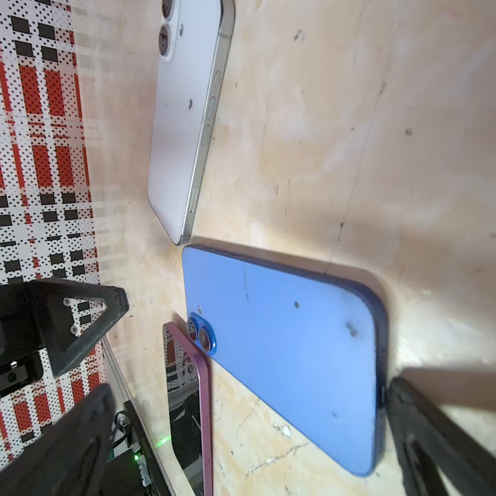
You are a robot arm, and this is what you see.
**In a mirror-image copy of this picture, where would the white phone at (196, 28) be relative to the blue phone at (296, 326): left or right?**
Right.

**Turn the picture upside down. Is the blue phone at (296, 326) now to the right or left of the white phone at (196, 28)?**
Left.

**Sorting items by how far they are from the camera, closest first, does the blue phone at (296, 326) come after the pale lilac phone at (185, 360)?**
No.

